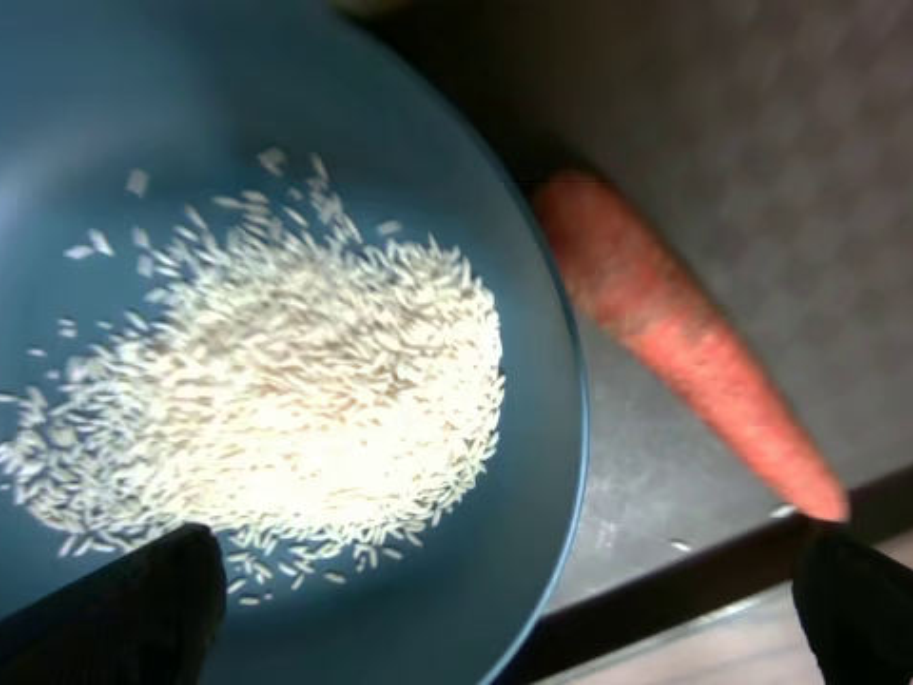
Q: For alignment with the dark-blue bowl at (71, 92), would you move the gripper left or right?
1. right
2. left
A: 2. left
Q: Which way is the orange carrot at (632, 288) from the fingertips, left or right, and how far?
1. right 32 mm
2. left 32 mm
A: 1. right 32 mm
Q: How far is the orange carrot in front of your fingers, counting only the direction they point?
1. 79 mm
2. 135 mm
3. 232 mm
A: 1. 79 mm
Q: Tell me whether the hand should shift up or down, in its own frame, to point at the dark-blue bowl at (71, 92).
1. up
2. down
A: 1. up
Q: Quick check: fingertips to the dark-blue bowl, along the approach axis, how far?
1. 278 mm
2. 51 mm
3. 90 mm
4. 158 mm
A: 3. 90 mm
